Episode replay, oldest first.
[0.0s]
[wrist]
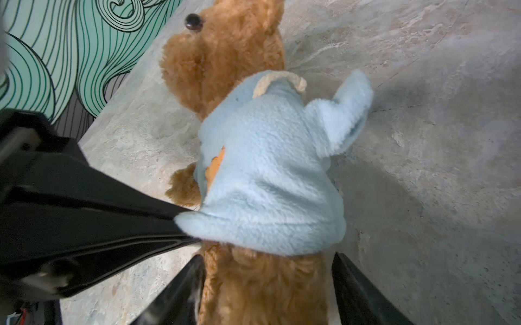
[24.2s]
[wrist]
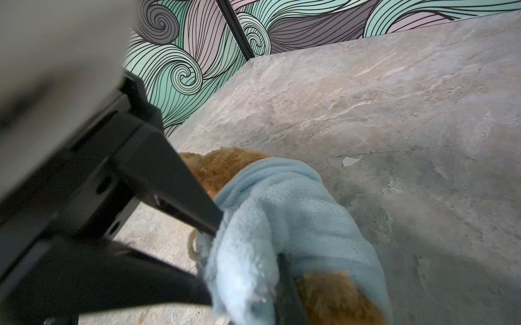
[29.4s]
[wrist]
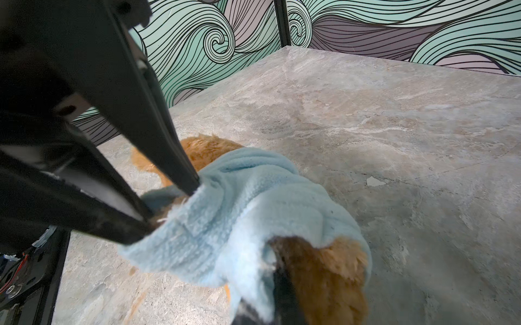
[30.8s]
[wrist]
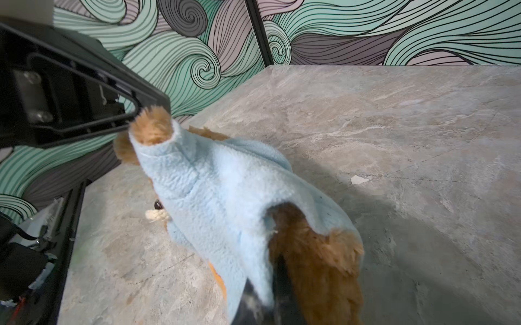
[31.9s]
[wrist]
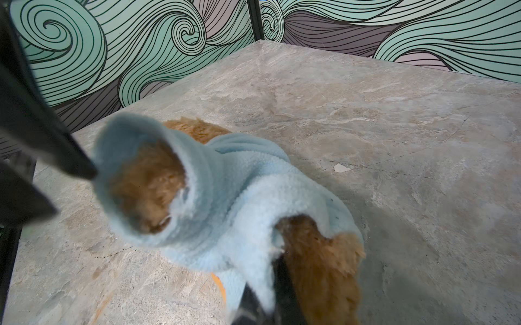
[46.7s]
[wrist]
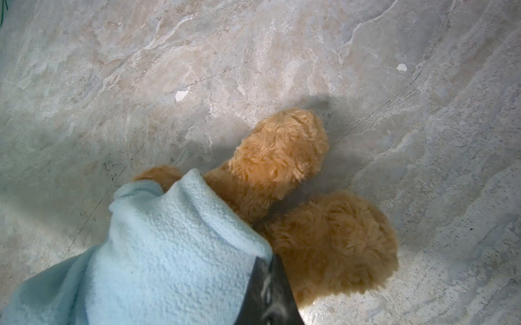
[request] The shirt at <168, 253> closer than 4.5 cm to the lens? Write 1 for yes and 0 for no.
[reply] 0
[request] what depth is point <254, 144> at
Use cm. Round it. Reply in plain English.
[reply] Point <254, 144> sits about 14 cm away.
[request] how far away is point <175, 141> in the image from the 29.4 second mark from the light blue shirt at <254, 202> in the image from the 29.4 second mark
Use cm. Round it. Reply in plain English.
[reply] The distance is about 4 cm.
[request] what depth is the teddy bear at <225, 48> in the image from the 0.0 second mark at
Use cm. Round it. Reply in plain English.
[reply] I'd say 15 cm.
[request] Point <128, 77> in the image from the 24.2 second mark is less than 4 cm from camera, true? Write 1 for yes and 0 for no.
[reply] 0
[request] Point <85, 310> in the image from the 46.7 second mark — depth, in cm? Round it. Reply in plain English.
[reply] I'd say 11 cm.
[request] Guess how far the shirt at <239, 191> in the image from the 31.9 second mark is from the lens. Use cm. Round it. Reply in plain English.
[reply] The shirt at <239, 191> in the image from the 31.9 second mark sits about 8 cm away.
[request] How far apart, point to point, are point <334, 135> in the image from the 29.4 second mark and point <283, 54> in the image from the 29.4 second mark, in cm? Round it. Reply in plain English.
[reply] Straight line: 45 cm.
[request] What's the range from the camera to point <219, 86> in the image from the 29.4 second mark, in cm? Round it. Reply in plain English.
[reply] Roughly 59 cm from the viewpoint.
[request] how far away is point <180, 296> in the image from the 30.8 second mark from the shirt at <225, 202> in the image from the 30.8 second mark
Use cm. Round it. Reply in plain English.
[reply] Best guess: 20 cm.
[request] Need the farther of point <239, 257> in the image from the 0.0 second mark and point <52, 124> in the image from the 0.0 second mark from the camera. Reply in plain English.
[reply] I think point <52, 124> in the image from the 0.0 second mark.
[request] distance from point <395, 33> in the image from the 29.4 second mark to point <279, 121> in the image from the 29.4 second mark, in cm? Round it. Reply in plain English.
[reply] It's about 35 cm.
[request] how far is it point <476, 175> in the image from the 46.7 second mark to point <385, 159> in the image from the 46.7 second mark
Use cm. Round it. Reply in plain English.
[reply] Roughly 6 cm.
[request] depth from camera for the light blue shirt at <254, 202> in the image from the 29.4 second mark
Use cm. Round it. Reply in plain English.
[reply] It's 8 cm away.
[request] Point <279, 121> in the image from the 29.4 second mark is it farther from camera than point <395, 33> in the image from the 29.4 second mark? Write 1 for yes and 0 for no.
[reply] 0
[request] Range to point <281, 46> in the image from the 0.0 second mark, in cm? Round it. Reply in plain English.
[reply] That's 16 cm.
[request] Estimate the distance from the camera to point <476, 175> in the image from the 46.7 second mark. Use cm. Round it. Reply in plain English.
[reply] I'd say 14 cm.
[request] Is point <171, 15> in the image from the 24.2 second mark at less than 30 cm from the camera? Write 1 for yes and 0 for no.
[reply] 0
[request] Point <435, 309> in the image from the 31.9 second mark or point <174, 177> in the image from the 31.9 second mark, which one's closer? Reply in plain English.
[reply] The closer one is point <174, 177> in the image from the 31.9 second mark.
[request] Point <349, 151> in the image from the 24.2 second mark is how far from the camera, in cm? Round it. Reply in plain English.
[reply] Maybe 24 cm.
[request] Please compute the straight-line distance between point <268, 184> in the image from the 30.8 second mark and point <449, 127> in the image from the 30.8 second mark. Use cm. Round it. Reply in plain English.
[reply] ~30 cm
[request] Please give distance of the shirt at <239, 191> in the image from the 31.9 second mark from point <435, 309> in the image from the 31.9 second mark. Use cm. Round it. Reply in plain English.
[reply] That's roughly 19 cm.
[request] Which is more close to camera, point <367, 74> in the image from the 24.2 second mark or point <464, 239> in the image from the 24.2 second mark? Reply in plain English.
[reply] Pretty sure it's point <464, 239> in the image from the 24.2 second mark.
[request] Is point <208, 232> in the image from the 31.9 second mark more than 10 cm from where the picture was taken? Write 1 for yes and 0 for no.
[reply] 0
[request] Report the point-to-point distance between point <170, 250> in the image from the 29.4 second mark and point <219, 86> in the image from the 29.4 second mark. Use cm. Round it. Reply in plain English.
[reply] Roughly 59 cm in a straight line.
